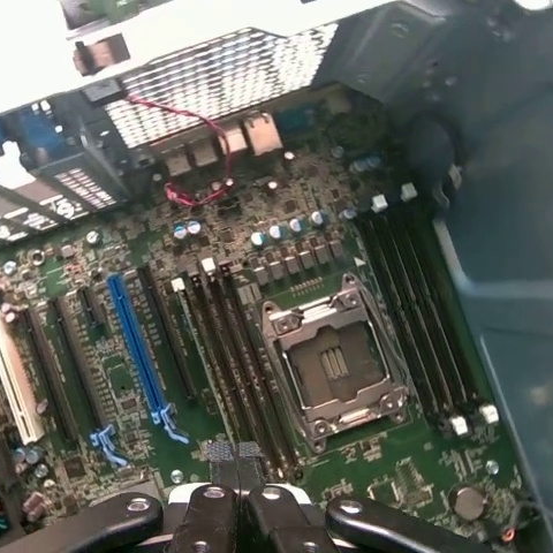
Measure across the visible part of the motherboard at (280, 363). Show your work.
True size ≈ 30.7 cm
Opposite edges: (12, 456), (457, 303)
Size in the image = sqrt((457 - 12)^2 + (456 - 303)^2) = 471 px
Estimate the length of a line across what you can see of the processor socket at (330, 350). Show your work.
True size ≈ 8.4 cm
Opposite edges: (313, 302), (358, 425)
Size in the image = sqrt((358 - 313)^2 + (425 - 302)^2) = 131 px
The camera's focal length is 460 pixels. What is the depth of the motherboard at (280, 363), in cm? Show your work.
Depth = focal length * true size / size in the image = 460 * 30.7 / 471 = 30.0 cm
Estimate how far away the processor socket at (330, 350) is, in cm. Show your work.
Depth = focal length * true size / size in the image = 460 * 8.4 / 131 = 29.5 cm
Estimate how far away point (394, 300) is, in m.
0.294
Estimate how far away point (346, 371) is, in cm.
29.5
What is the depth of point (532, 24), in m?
0.169
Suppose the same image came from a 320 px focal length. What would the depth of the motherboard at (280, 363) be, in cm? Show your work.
Depth = focal length * true size / size in the image = 320 * 30.7 / 471 = 20.9 cm
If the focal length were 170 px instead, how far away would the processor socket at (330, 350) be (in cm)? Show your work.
Depth = focal length * true size / size in the image = 170 * 8.4 / 131 = 10.9 cm
